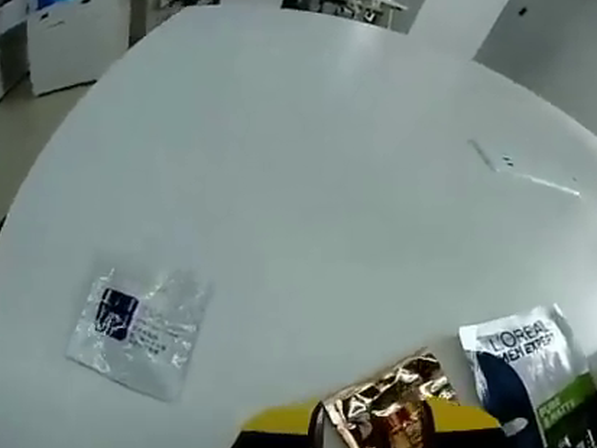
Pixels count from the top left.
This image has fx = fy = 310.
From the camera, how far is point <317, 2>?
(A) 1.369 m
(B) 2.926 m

(B)

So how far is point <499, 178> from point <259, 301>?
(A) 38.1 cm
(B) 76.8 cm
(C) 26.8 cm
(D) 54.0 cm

(C)

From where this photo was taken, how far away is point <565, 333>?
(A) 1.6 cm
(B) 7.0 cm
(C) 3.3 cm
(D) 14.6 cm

(D)

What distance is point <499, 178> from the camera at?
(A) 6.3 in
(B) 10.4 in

(B)

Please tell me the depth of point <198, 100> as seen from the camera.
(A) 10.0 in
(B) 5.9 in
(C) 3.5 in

(A)

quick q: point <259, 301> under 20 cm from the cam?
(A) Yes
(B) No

(A)

